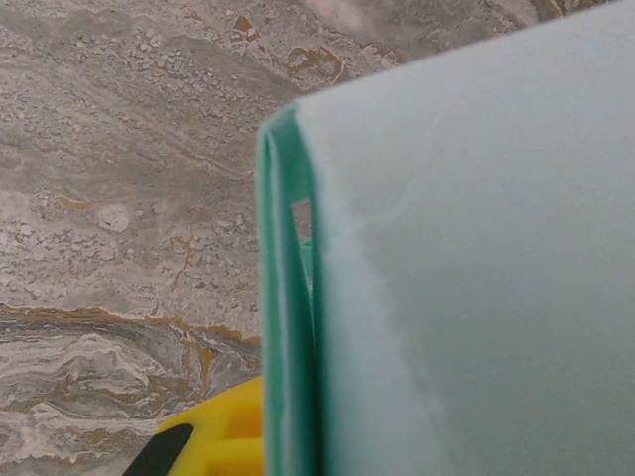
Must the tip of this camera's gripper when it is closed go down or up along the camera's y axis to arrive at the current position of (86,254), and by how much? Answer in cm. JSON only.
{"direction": "up", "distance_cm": 2.9}

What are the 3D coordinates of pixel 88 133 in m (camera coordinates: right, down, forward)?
(-0.083, -0.037, 0.137)

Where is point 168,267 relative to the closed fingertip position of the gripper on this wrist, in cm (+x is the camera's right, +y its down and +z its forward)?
(-6.0, -2.4, 5.4)

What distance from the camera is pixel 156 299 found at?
0.147m

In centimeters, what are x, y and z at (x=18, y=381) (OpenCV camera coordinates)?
(-11.1, 5.2, 14.0)

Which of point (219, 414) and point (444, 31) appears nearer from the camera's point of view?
point (219, 414)

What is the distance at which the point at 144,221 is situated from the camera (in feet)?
0.471

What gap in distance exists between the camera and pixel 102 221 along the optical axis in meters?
0.141

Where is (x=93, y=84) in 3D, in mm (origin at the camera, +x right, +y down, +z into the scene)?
(-80, -54, 135)

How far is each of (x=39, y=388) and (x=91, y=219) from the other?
66 millimetres

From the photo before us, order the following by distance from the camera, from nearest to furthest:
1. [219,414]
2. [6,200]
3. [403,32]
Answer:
[219,414]
[6,200]
[403,32]

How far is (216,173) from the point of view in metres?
0.147

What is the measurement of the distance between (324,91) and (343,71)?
13 mm

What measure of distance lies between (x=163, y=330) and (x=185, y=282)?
0.81 inches

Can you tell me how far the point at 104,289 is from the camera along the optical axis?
0.470 ft

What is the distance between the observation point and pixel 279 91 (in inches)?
5.85

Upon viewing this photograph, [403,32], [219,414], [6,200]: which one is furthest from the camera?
[403,32]

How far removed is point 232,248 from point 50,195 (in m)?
0.066

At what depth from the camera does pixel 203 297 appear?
0.151 metres

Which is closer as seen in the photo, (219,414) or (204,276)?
(219,414)

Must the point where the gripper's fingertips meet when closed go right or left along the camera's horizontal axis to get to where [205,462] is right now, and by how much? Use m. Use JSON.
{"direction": "left", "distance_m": 0.018}

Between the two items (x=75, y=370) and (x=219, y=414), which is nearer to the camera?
(x=219, y=414)

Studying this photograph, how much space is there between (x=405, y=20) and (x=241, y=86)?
7.2 cm

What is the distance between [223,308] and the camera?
0.153 m

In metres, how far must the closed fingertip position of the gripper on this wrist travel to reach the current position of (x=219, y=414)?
0.033

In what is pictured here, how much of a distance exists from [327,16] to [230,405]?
0.142 meters

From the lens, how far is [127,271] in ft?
0.473
